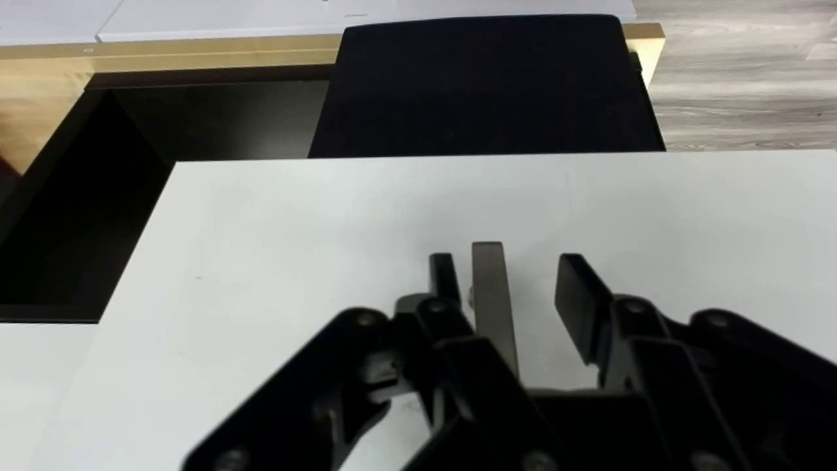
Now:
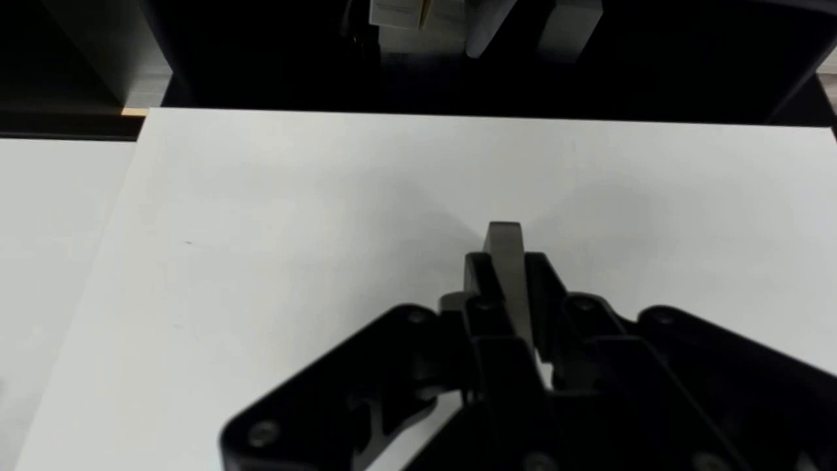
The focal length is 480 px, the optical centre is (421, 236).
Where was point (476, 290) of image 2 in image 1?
on the gripper
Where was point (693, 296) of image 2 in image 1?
hidden
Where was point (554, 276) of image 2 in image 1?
on the gripper
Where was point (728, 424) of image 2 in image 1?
on the gripper
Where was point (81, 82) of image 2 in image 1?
hidden
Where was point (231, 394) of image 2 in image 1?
out of view
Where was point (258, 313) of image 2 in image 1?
hidden
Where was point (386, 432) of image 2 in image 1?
on the gripper
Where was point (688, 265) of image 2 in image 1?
hidden
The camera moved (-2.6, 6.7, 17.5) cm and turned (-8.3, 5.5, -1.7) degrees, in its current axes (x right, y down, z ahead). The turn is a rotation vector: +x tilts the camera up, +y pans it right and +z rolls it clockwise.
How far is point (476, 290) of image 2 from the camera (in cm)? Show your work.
In image 1: it moves with the camera, so can't triangulate
Estimated depth: about 14.2 cm
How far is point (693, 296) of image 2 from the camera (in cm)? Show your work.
In image 1: hidden, so can't triangulate
Estimated depth: about 19.3 cm
